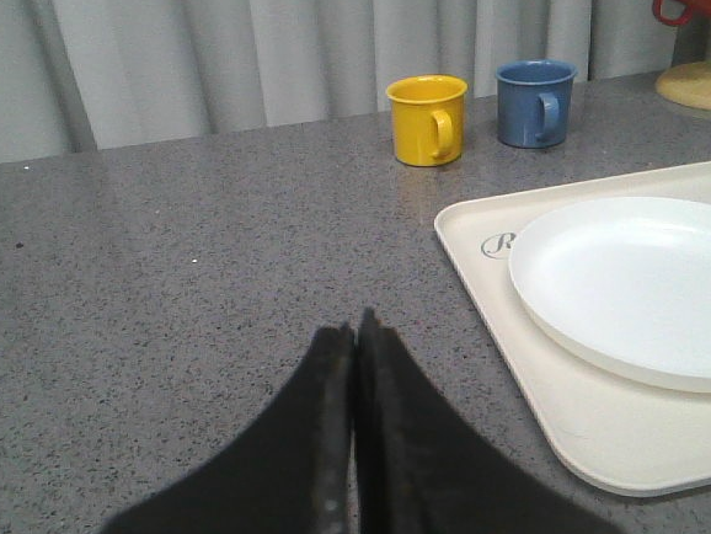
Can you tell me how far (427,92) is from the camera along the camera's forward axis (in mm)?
606

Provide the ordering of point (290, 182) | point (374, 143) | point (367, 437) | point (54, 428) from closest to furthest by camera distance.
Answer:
point (367, 437), point (54, 428), point (290, 182), point (374, 143)

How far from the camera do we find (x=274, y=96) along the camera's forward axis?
71.7 centimetres

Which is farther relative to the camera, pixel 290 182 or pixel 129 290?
pixel 290 182

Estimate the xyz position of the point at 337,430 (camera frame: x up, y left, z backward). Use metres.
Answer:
(-0.021, 0.002, -0.080)

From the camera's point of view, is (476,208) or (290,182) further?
(290,182)

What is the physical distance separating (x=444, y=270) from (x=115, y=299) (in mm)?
240

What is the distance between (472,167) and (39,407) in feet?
1.341

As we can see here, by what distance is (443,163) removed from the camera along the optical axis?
0.589 meters

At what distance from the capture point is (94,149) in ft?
2.382

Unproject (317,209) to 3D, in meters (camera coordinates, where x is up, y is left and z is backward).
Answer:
(0.051, 0.033, -0.535)

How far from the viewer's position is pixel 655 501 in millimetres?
274

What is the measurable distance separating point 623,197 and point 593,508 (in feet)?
0.876

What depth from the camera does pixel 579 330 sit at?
1.200ft

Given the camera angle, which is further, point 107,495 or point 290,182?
point 290,182

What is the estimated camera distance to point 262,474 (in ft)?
0.222

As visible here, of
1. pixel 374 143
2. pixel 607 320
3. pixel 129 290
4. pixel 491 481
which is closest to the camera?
pixel 491 481

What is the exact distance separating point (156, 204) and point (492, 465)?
0.546 metres

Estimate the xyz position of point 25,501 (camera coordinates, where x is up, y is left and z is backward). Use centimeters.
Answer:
(-11.4, 16.2, -30.5)

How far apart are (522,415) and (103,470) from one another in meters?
0.217

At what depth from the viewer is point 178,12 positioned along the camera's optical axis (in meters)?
0.652

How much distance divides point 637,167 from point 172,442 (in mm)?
456

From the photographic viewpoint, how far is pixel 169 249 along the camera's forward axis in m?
0.497
